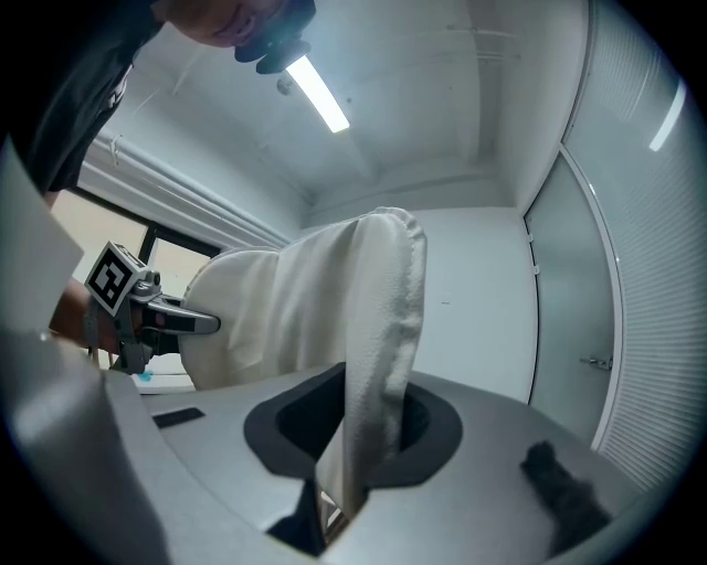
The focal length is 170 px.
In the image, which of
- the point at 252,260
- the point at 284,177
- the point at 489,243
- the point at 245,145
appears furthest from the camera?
the point at 284,177

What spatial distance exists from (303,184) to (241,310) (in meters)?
3.318

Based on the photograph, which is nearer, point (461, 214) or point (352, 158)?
point (461, 214)

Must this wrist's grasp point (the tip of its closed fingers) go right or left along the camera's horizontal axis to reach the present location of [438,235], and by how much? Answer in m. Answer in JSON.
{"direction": "right", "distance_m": 0.984}

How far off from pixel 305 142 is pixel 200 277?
282.5 centimetres

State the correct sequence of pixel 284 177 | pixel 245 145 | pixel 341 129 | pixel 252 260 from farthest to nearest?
pixel 284 177 → pixel 245 145 → pixel 341 129 → pixel 252 260

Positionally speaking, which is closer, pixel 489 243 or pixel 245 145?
pixel 489 243

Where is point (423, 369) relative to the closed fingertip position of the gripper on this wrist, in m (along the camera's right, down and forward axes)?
(0.711, 0.853, 1.422)

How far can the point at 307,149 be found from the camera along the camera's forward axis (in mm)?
2133

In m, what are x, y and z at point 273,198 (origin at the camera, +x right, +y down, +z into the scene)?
(-1.312, -1.338, 2.364)

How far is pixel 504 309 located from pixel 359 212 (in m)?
2.356

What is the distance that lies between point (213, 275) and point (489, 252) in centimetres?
212.8

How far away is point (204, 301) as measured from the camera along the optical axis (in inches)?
6.70

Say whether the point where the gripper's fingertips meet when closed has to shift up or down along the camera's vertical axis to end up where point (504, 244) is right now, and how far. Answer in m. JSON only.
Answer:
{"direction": "up", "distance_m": 0.454}

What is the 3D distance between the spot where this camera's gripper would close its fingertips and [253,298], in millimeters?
156

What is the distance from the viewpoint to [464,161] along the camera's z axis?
1959 millimetres

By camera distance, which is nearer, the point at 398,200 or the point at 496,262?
the point at 496,262

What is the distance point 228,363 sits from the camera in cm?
16.9

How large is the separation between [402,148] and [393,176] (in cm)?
46.2

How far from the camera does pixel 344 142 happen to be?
1849 mm

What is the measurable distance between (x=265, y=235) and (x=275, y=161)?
55.25 inches

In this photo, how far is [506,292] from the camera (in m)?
1.337

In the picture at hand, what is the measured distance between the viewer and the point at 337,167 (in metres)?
2.467

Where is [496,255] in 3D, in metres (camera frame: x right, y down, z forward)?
(1.511, -0.275, 1.459)

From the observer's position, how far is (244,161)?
182.5 cm

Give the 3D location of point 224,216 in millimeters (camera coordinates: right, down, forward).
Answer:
(-1460, -723, 1523)

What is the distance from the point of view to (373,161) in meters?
2.380
